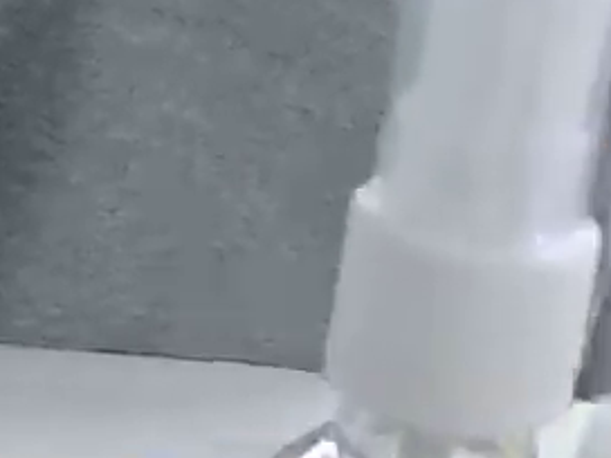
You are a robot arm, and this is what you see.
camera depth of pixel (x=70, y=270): 0.432 m
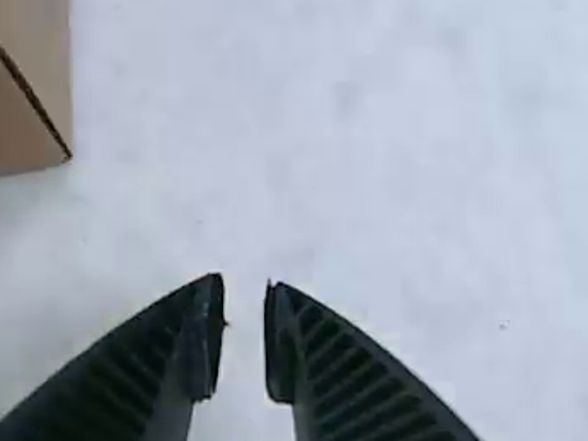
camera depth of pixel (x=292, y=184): 0.210 m
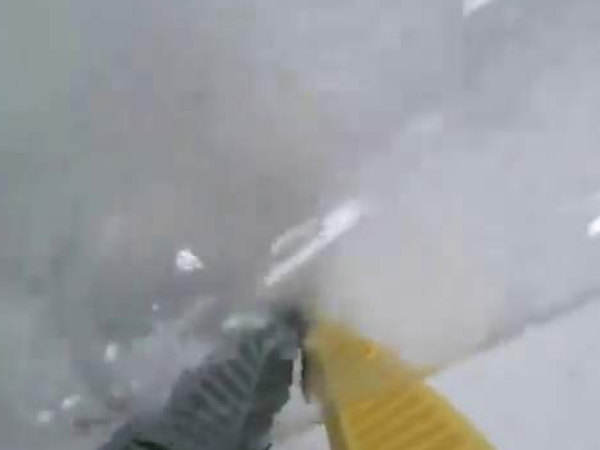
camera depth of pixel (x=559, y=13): 0.084 m
